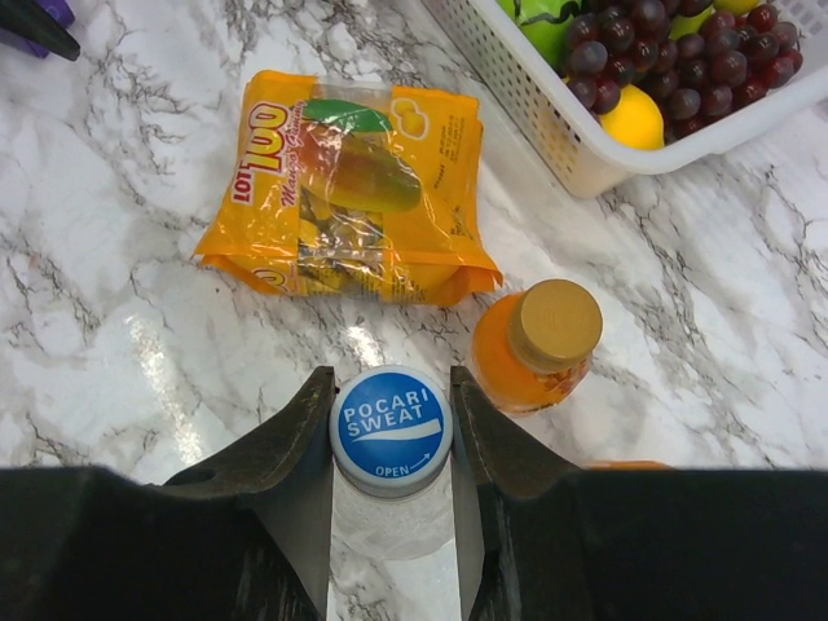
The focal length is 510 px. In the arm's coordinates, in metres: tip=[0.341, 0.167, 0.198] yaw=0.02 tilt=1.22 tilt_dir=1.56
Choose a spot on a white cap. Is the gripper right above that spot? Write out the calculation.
White cap: at (392, 413)
Going straight down, the gripper lands at: (396, 380)
Error right in the picture ≈ -0.002 m
Error up in the picture ≈ -0.014 m
Picture right, in the arm's axes = (cos(yaw), sin(yaw)) = (cos(0.02), sin(0.02)) = (1.000, 0.020)
Picture up, in the arm's axes = (-sin(yaw), cos(yaw)) = (-0.020, 1.000)
Move = error right × picture right + error up × picture up = -0.002 × (1.000, 0.020) + (-0.014) × (-0.020, 1.000) = (-0.002, -0.014) m
Goal = tip + move = (0.341, 0.167) + (-0.002, -0.014) = (0.339, 0.153) m
Length of the move = √((-0.002)² + (-0.014)²) = 0.014 m
Lined up (within 0.02 m)? 0.014 < 0.02, so yes
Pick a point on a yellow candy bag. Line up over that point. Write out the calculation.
Yellow candy bag: at (352, 199)
Going straight down, the gripper lands at: (396, 380)
Error right in the picture ≈ -0.023 m
Error up in the picture ≈ 0.134 m
Picture right, in the arm's axes = (cos(yaw), sin(yaw)) = (cos(0.02), sin(0.02)) = (1.000, 0.020)
Picture up, in the arm's axes = (-sin(yaw), cos(yaw)) = (-0.020, 1.000)
Move = error right × picture right + error up × picture up = -0.023 × (1.000, 0.020) + 0.134 × (-0.020, 1.000) = (-0.026, 0.134) m
Goal = tip + move = (0.341, 0.167) + (-0.026, 0.134) = (0.315, 0.301) m
Length of the move = √((-0.026)² + 0.134²) = 0.136 m
Lined up already (within 0.02 m)? 0.136 ≥ 0.02, so no
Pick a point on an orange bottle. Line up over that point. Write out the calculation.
Orange bottle: at (538, 335)
Going straight down, the gripper lands at: (396, 380)
Error right in the picture ≈ 0.065 m
Error up in the picture ≈ 0.034 m
Picture right, in the arm's axes = (cos(yaw), sin(yaw)) = (cos(0.02), sin(0.02)) = (1.000, 0.020)
Picture up, in the arm's axes = (-sin(yaw), cos(yaw)) = (-0.020, 1.000)
Move = error right × picture right + error up × picture up = 0.065 × (1.000, 0.020) + 0.034 × (-0.020, 1.000) = (0.064, 0.035) m
Goal = tip + move = (0.341, 0.167) + (0.064, 0.035) = (0.405, 0.202) m
Length of the move = √(0.064² + 0.035²) = 0.073 m
Lined up already (within 0.02 m)? 0.073 ≥ 0.02, so no
